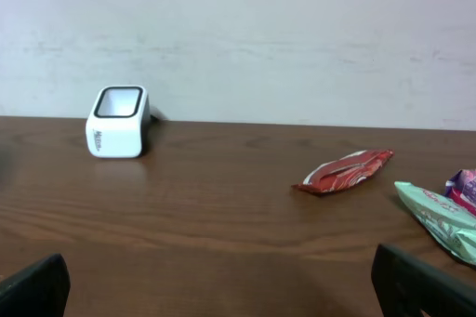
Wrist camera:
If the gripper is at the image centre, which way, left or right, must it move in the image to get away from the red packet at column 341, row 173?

left

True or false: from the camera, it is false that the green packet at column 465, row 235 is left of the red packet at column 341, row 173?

true

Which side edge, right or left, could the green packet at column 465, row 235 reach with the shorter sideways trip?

right

